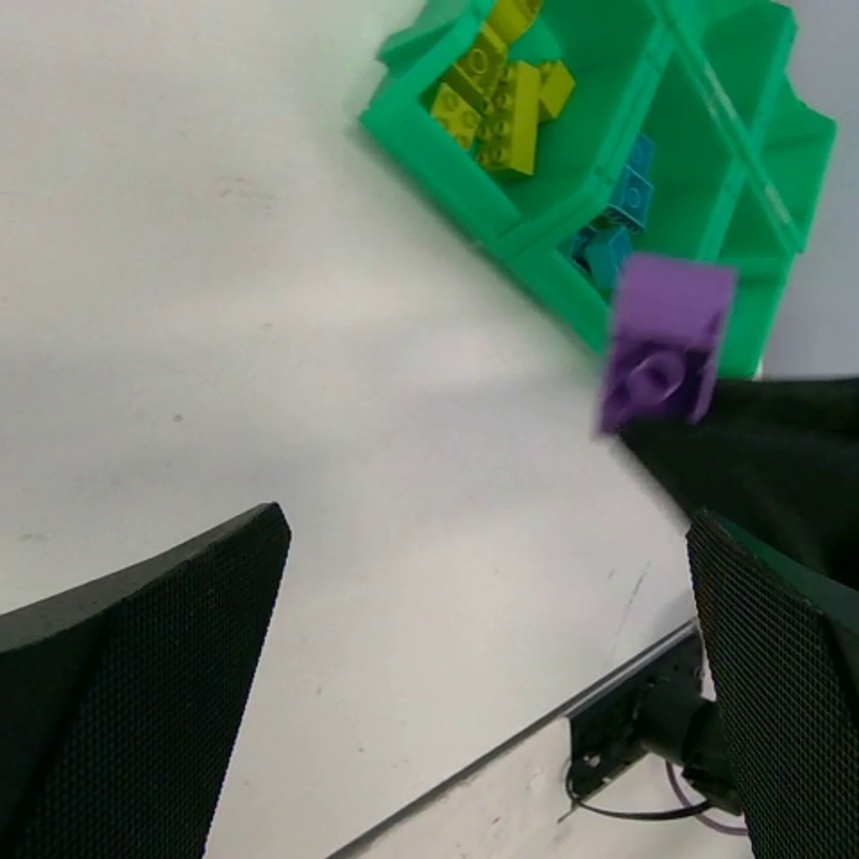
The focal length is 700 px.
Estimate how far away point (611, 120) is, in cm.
40.9
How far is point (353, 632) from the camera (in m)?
0.42
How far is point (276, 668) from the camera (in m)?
0.38
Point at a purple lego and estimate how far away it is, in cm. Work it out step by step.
Location: (671, 308)
Opposite edges: (653, 415), (681, 260)
Size in pixels = sqrt((681 - 653)^2 + (415 - 260)^2) = 158 px
True size ≈ 4.5 cm
Distance from the camera = focal length * true size / size in pixels = 700 * 4.5 / 158 = 19.9 cm
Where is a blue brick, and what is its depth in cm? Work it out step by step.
Location: (609, 251)
Opposite edges: (594, 279), (619, 228)
Size in pixels = sqrt((619 - 594)^2 + (279 - 228)^2) = 57 px
True size ≈ 3.8 cm
Distance from the camera = focal length * true size / size in pixels = 700 * 3.8 / 57 = 46.7 cm
